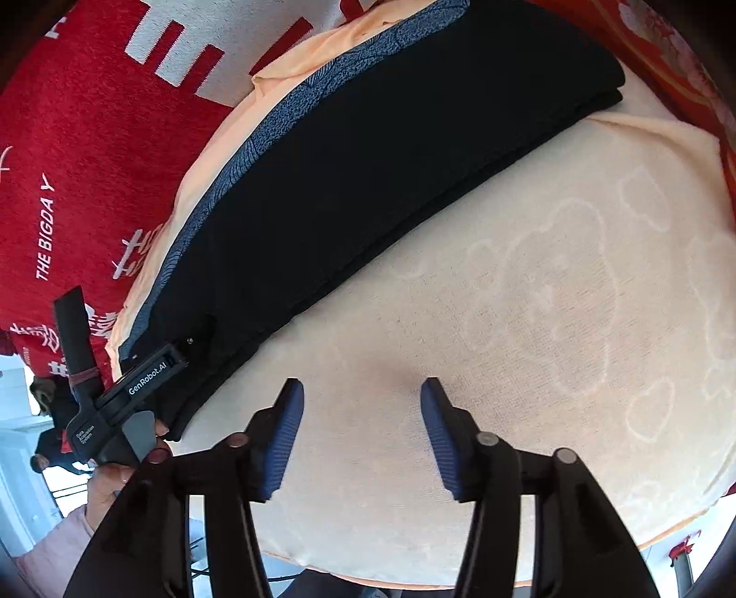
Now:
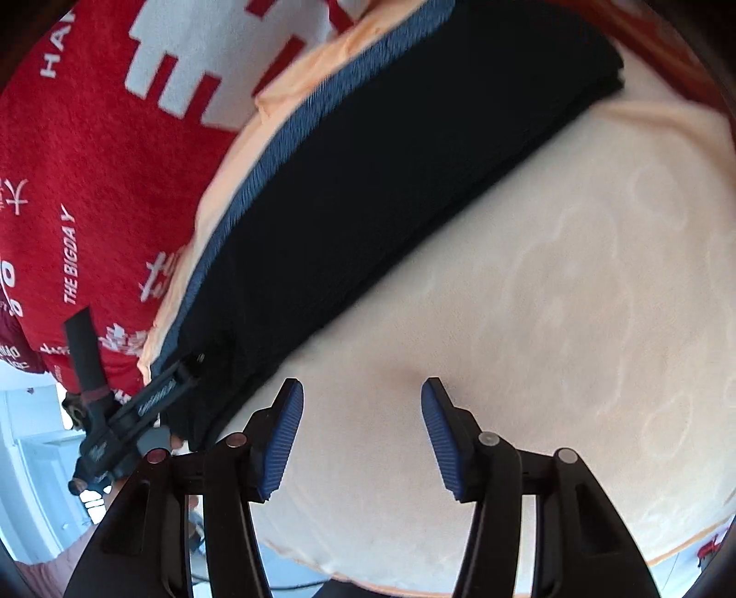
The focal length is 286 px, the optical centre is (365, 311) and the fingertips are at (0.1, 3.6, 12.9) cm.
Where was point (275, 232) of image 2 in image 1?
[263, 208]
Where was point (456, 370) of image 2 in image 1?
[445, 351]
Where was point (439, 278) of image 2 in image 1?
[430, 260]
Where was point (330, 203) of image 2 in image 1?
[324, 181]
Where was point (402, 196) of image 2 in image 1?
[398, 180]
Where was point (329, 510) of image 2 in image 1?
[305, 501]
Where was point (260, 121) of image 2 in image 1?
[255, 99]
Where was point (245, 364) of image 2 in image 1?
[224, 345]
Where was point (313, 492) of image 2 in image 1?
[292, 482]
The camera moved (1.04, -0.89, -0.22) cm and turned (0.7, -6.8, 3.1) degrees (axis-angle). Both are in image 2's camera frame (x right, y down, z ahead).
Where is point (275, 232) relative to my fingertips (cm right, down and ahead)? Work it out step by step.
In image 1: (263, 208)
Lens distortion: too large to triangulate
Depth ≈ 19.0 cm
Right of the camera ≈ -6.4 cm
Down from the camera ≈ -5.7 cm
From the fingertips = (right, down, depth) − fingertips = (-6.4, -5.7, 19.0) − (0.1, 3.6, 12.9) = (-6.5, -9.3, 6.1) cm
Would closing now pinch that exact spot? no
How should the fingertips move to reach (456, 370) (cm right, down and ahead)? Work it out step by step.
In image 1: (445, 351)
Lens distortion: small
Corrected for the turn = (445, 351) rotated by (-0.7, 6.8, -3.1) degrees = (485, 351)
Parallax in x = 485 − 456 = 29 px
Pixels from centre = 485 − 365 = 120 px
Depth = (focal length × move right − pixels from centre × move ahead) / parallax = (286 × 1.04 − 120 × (-0.22)) / 29 = (297.44 − (-26.4)) / 29 = 323.84 / 29 = 11.2 cm
Right of the camera ≈ 3.7 cm
Down from the camera ≈ 2.4 cm
From the fingertips = (right, down, depth) − fingertips = (3.7, 2.4, 11.2) − (0.1, 3.6, 12.9) = (3.6, -1.2, -1.7) cm
Would closing now pinch that exact spot? maybe
